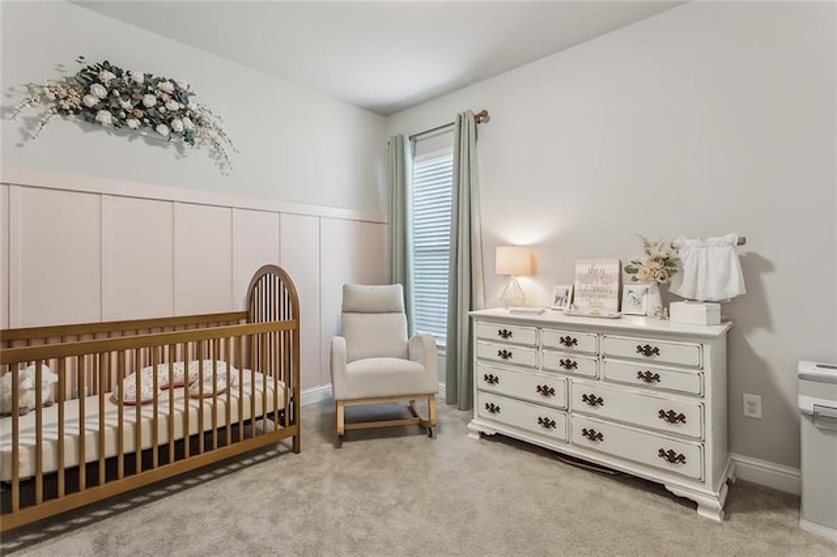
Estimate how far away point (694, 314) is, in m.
2.11
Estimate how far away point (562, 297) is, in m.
2.90
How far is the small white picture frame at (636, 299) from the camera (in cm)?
256.6
